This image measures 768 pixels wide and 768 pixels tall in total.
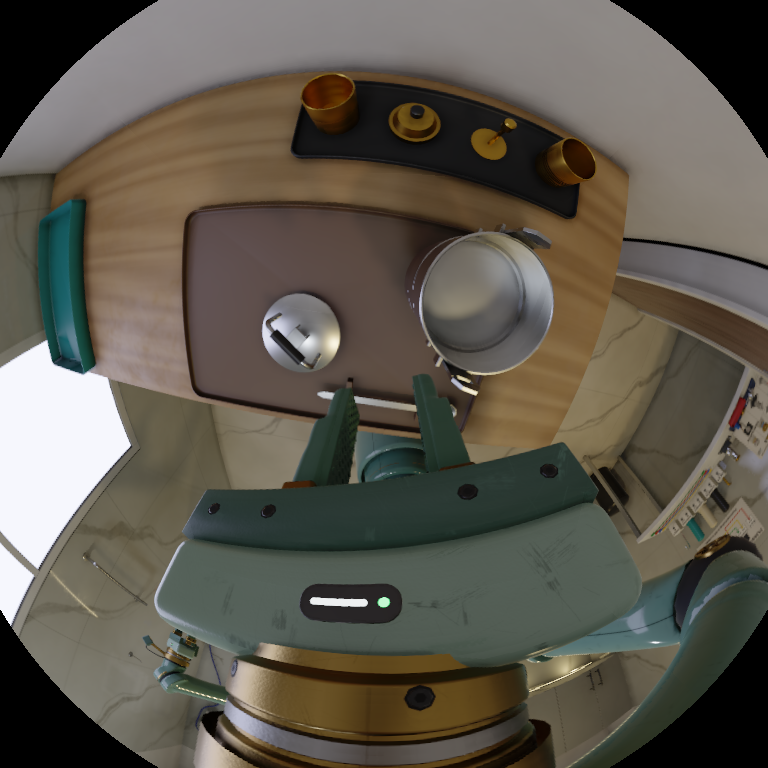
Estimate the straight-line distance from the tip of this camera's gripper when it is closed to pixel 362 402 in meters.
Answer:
0.226

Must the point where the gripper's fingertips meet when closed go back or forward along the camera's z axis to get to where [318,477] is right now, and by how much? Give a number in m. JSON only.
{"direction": "back", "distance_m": 0.065}

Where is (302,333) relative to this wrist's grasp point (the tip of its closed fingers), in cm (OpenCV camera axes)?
(-10.3, -7.1, 17.0)

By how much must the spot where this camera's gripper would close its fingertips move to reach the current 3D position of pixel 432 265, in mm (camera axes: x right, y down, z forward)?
(32, -87, 14)

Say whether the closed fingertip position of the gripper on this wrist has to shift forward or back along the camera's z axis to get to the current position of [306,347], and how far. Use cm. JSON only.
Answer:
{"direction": "forward", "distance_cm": 19.4}

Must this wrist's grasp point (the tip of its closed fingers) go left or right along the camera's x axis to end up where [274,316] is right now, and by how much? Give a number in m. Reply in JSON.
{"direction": "left", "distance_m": 0.135}

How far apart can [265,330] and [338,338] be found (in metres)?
0.103

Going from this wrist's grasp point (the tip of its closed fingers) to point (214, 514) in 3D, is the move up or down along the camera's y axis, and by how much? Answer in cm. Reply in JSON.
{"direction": "down", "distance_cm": 3.1}

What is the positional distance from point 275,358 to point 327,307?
10.5 centimetres

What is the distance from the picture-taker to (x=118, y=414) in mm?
653

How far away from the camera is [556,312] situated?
332 millimetres

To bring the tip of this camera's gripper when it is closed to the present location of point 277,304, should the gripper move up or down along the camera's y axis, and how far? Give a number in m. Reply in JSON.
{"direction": "up", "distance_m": 0.110}

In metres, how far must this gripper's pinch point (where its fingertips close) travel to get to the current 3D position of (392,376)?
0.224

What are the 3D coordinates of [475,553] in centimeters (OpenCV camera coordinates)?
(1.7, 3.1, 4.1)

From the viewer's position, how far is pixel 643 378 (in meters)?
1.277

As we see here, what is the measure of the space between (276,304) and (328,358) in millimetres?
101

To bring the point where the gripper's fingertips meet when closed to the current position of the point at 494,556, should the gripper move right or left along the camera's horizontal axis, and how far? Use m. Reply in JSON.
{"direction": "right", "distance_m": 0.020}

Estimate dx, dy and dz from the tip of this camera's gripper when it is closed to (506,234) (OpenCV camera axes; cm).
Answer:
(8.5, -11.2, 0.2)

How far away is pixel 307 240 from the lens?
292 mm

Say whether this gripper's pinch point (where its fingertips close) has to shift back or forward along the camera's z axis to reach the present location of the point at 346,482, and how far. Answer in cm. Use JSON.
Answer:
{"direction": "back", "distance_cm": 4.6}
